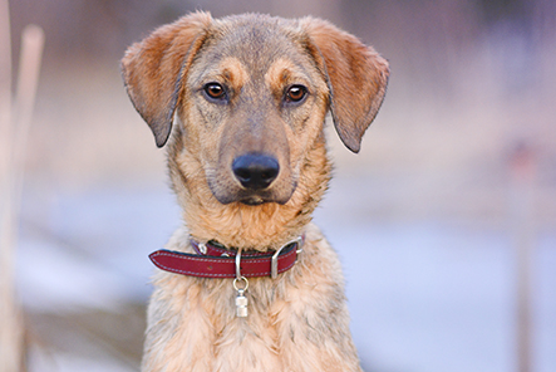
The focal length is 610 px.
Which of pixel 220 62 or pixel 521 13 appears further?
pixel 521 13

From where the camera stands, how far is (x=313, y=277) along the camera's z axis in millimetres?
1814

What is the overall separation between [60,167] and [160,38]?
6247 millimetres

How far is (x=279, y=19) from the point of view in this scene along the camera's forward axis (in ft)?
6.70

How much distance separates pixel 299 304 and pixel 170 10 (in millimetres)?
8406

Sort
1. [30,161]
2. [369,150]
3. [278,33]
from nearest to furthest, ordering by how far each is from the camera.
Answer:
[278,33], [369,150], [30,161]

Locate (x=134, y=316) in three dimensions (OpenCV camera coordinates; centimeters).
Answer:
(-104, 95, 441)

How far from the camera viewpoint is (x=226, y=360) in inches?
64.6

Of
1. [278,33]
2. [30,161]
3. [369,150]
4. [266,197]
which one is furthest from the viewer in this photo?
[30,161]

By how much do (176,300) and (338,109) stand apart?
74 centimetres

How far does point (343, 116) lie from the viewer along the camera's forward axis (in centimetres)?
183

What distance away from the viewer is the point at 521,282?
9.45ft

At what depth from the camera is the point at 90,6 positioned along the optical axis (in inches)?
370

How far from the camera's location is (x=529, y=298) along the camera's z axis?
113 inches

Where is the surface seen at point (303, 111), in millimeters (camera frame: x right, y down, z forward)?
(77, -231, 1912)

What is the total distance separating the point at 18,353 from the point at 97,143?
4812mm

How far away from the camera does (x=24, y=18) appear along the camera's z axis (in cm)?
903

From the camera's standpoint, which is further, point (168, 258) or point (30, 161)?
point (30, 161)

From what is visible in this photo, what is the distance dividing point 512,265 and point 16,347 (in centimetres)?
311

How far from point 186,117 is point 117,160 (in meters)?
5.63

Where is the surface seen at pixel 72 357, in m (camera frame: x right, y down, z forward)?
(-1.28, 1.07, 3.76)

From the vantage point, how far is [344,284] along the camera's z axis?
193cm

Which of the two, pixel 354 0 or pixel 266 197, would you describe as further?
pixel 354 0
